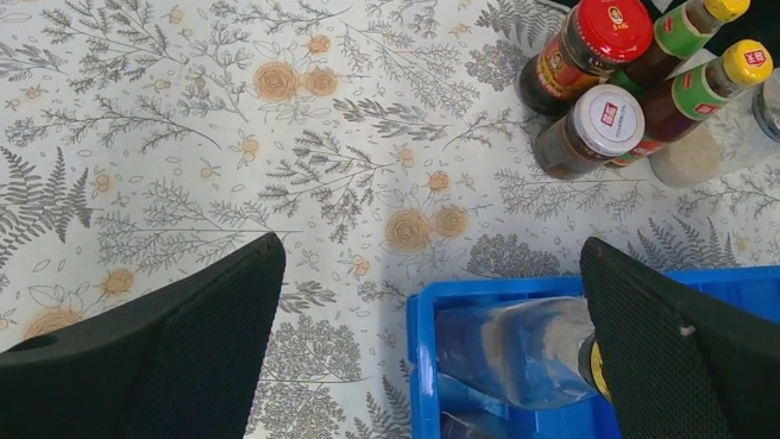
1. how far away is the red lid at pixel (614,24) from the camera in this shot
0.403 meters
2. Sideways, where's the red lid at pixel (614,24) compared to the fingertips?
right: 0.138 meters
